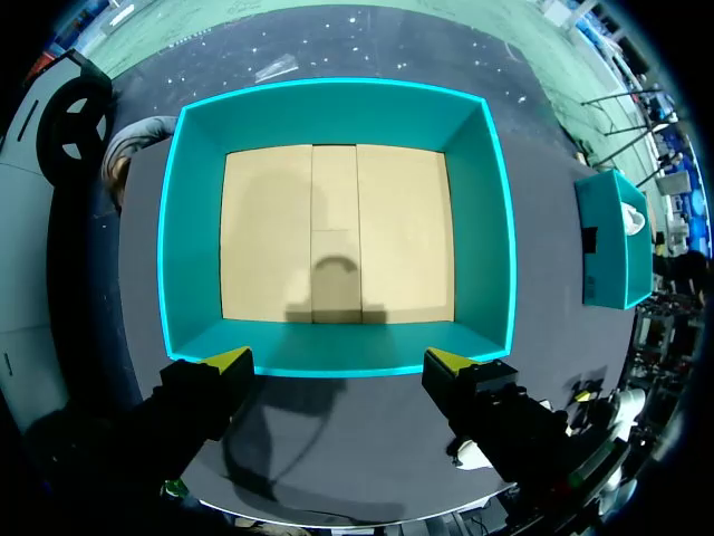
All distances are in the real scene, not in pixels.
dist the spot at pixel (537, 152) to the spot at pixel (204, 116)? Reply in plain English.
23.8 inches or so.
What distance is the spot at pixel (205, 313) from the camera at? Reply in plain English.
I'd estimate 10.8 inches.
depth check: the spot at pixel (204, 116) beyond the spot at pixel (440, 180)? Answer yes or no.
No
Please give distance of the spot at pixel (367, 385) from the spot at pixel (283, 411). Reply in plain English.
They're about 5.8 inches apart.
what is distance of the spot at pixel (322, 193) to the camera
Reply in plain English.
The camera is 12.8 inches from the spot at pixel (322, 193).
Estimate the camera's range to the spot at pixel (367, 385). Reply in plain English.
Roughly 13.2 inches.
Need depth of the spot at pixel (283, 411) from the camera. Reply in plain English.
Maybe 13.0 inches.
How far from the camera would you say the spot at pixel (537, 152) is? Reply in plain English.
Roughly 13.4 inches.
